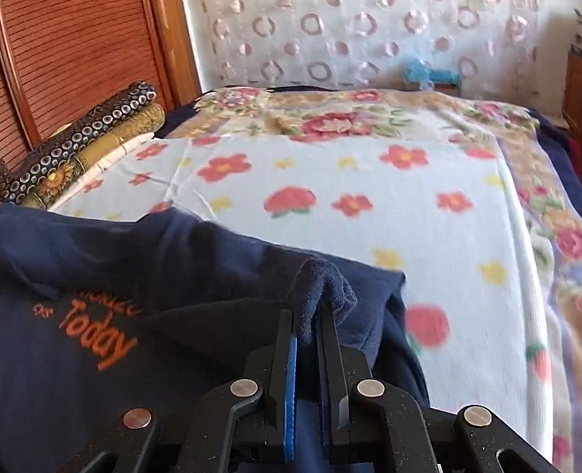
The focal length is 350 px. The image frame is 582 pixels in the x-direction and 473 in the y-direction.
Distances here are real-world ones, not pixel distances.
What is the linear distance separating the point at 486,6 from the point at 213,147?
185.8cm

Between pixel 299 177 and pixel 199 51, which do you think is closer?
pixel 299 177

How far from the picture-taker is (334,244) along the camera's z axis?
25.6cm

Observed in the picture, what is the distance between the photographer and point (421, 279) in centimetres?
21.5

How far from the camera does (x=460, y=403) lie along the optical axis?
0.14 m

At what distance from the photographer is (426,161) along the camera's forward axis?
0.33 meters

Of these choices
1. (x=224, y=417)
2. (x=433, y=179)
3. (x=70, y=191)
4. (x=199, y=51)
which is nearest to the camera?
(x=224, y=417)

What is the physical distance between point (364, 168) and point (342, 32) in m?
1.85

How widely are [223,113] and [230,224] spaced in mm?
1131

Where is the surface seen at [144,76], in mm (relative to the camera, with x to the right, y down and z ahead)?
(-608, -655, 1228)

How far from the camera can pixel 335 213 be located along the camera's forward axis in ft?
0.94

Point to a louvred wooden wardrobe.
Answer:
(0,22)

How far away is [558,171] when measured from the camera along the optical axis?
0.76m

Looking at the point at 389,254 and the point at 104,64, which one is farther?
the point at 104,64

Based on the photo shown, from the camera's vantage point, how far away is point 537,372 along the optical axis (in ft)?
0.47

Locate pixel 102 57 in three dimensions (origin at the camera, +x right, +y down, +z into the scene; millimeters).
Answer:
(-698, -651, 1008)

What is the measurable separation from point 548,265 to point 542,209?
7.97 inches

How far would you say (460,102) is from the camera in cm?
117.3
